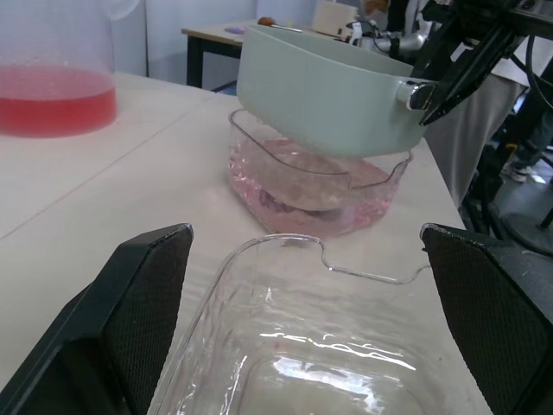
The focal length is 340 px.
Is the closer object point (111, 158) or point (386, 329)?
point (386, 329)

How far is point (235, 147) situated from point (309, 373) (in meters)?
0.205

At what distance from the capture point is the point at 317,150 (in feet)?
0.935

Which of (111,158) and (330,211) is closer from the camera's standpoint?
(330,211)

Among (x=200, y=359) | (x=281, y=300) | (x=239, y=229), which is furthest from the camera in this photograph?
(x=239, y=229)

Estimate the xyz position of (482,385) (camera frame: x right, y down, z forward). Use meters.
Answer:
(0.044, 0.037, 0.071)

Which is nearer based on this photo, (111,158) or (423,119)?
(423,119)

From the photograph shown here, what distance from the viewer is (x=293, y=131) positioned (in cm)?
28.5

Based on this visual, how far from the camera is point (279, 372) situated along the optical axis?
0.202m

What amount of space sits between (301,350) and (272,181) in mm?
132

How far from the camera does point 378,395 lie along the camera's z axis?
200 millimetres

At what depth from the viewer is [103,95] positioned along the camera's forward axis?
0.436 metres

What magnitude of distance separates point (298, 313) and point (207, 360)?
7.1 cm

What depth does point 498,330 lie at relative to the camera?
0.067 m

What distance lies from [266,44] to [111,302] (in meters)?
0.275

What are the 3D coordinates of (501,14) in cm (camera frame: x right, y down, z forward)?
(15.9, -13.7, 23.8)

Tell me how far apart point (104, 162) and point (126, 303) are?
1.188 feet

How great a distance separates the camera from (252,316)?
23.0 centimetres

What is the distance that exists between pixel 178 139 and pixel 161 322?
406mm

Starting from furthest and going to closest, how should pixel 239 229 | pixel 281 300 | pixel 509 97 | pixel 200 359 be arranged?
pixel 509 97 → pixel 239 229 → pixel 281 300 → pixel 200 359

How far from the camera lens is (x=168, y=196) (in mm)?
337

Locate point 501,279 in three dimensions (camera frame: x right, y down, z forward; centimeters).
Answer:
(4.4, 1.4, 6.6)

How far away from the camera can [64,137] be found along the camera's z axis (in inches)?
16.11
